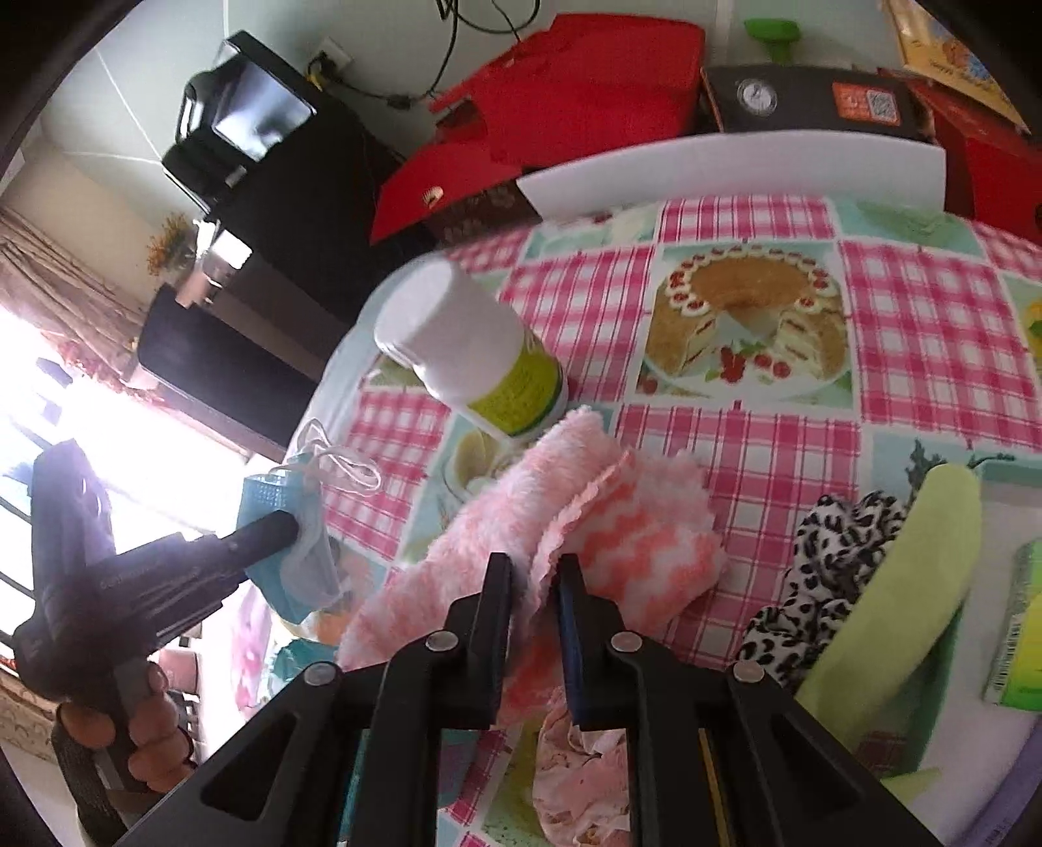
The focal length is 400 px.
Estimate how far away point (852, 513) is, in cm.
10.0
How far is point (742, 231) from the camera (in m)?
0.20
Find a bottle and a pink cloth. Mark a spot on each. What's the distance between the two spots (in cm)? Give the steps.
Bottle: pixel (464, 342), depth ≈ 16.3 cm
Pink cloth: pixel (635, 516), depth ≈ 13.3 cm
Gap across the image ≈ 9.4 cm
Depth gap = 16.3 - 13.3 = 3.0 cm
Distance = sqrt(gap across the image^2 + depth gap^2) = sqrt(9.4^2 + 3.0^2) = 9.9 cm
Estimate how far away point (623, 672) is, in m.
0.07
